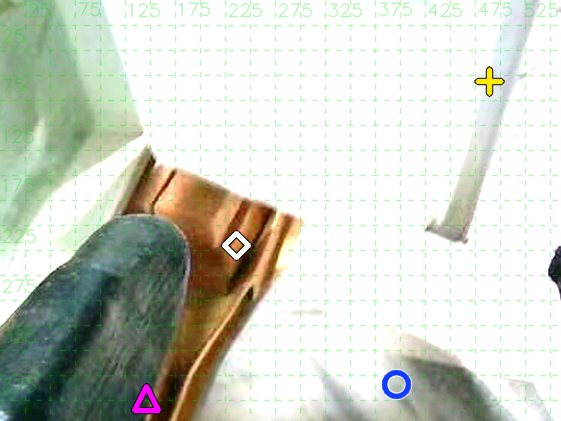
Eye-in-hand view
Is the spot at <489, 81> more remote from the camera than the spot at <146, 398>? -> Yes.
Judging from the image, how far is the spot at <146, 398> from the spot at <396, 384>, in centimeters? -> I get 81 centimeters.
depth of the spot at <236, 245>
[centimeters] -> I'd estimate 87 centimeters.
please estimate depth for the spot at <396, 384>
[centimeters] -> I'd estimate 84 centimeters.
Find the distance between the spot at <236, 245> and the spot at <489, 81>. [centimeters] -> The distance is about 51 centimeters.
